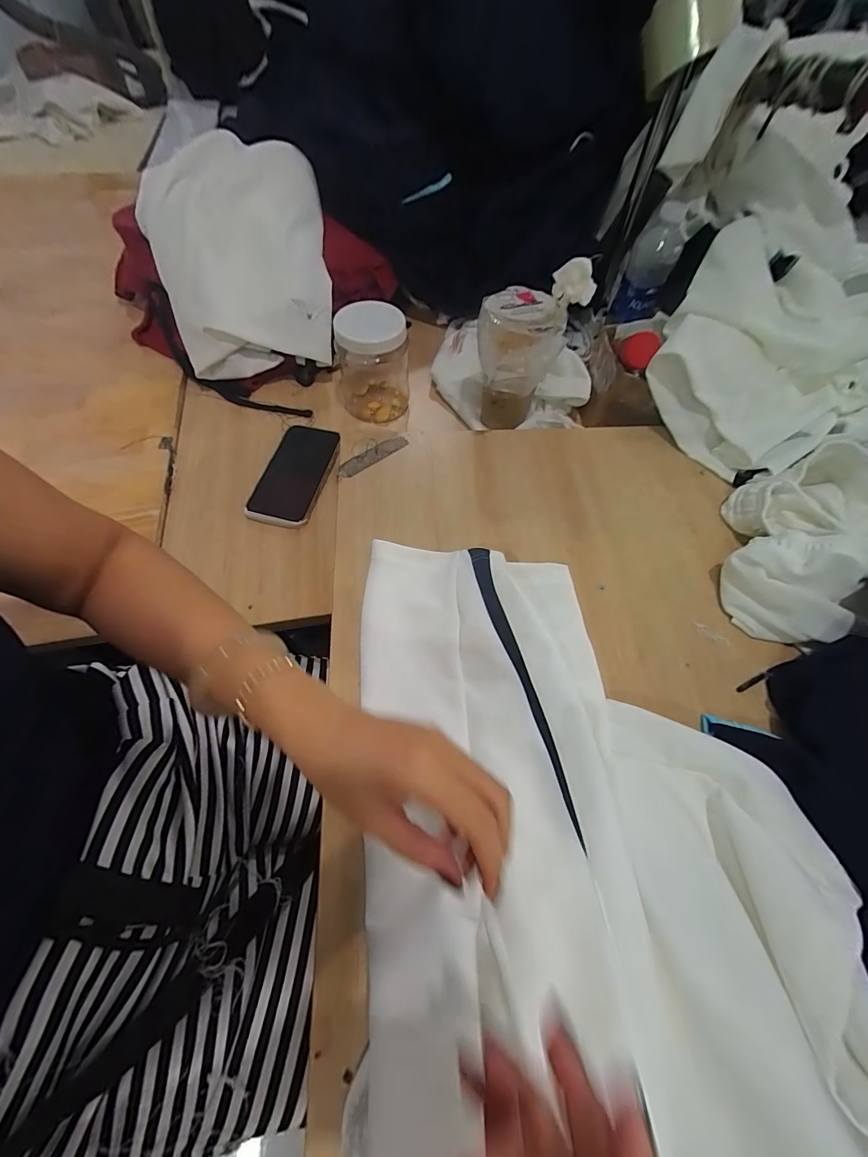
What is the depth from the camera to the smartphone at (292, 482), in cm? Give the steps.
Edges: (317, 428), (272, 524)
Physical size parallel to the image plane ≈ 14.2 cm
Apparent size = sqrt((317 - 272)^2 + (524 - 428)^2) = 106 px
Focal length ≈ 400 px
Depth = focal length * physical size / apparent size = 400 * 14.2 / 106 = 53.6 cm
